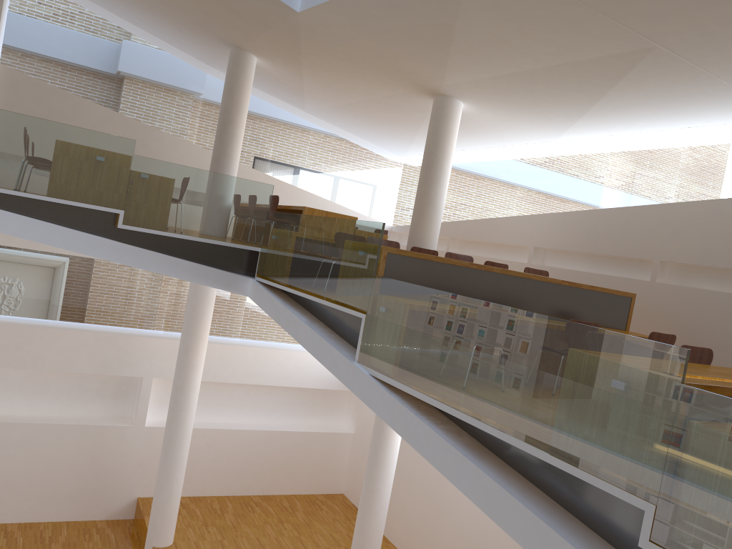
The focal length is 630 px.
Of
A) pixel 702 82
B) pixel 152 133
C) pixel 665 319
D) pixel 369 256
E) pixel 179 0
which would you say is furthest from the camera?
pixel 152 133

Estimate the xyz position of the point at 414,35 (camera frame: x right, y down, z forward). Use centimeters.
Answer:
(54, -264, 699)

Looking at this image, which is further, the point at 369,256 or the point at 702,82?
the point at 702,82

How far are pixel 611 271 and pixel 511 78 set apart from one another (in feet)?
9.61

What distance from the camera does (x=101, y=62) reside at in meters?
10.8

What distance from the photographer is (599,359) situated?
3.42 meters

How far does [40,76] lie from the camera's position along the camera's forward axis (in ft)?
34.3

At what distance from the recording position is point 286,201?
40.5 feet

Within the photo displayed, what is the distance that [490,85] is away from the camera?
311 inches

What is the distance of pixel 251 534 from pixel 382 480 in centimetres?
344

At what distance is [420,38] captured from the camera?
277 inches

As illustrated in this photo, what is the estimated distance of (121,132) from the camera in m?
10.9

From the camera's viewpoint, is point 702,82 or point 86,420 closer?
point 702,82

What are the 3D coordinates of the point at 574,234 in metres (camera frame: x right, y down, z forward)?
(2.90, -0.55, 8.83)

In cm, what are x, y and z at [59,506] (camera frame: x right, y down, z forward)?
(-537, 407, 1111)

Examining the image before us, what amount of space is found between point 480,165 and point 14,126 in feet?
24.2

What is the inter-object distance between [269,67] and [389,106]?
6.66ft

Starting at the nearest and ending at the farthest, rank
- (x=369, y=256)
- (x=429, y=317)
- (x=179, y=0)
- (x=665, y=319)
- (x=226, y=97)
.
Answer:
(x=429, y=317) → (x=369, y=256) → (x=665, y=319) → (x=179, y=0) → (x=226, y=97)

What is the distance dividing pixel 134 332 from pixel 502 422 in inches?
361

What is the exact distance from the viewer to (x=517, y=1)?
5483mm

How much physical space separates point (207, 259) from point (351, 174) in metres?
6.08

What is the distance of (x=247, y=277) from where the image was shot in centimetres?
768

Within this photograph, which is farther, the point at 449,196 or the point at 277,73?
the point at 449,196
